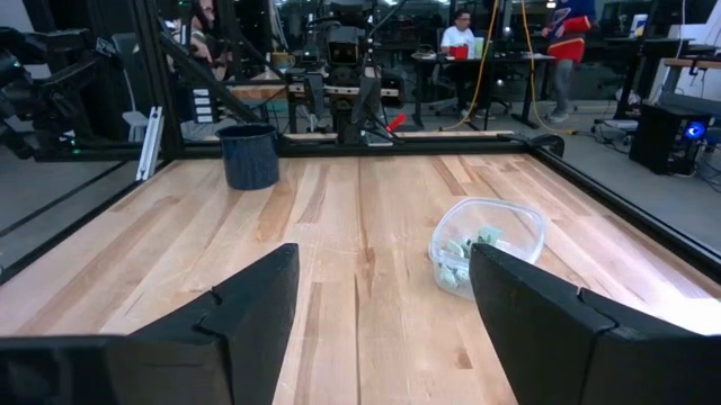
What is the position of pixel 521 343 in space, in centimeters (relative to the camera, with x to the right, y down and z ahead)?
(3.6, 3.2, 8.1)

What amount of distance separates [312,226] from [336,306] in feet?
0.524

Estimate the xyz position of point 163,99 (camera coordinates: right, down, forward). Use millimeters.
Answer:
(-370, -194, 693)

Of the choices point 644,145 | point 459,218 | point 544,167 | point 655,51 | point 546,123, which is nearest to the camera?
point 459,218

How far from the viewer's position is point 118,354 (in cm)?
3.5

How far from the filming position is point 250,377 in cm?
6.9

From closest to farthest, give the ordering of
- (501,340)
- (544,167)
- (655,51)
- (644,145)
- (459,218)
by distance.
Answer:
(501,340), (459,218), (544,167), (644,145), (655,51)

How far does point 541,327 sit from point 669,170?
11.999 feet

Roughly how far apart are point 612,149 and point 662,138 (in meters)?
0.559

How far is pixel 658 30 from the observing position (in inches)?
136.09

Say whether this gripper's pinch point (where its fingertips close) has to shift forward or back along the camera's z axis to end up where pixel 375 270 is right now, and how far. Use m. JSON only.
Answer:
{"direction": "forward", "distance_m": 0.285}

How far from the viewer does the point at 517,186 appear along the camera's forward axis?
23.54 inches

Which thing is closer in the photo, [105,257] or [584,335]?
[584,335]

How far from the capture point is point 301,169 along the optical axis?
681 mm

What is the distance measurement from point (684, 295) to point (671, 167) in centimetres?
327.3

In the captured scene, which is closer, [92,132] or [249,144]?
[249,144]

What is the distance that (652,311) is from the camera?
0.332 metres

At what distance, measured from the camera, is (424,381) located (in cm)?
26.8

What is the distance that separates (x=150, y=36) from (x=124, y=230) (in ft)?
1.224

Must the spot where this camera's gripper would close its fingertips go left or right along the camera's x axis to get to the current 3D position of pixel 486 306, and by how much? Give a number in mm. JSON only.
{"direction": "right", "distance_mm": 23}

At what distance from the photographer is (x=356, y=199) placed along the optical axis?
22.03 inches

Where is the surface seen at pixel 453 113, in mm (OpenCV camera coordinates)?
(1000, -934, 3868)

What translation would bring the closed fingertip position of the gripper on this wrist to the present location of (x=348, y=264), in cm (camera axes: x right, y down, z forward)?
(-2.1, 5.1, 29.5)

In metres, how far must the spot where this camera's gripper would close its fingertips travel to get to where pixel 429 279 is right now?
0.283

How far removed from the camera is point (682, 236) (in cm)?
42.2

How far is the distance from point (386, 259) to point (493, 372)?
0.551 feet

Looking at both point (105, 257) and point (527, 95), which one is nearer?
point (105, 257)
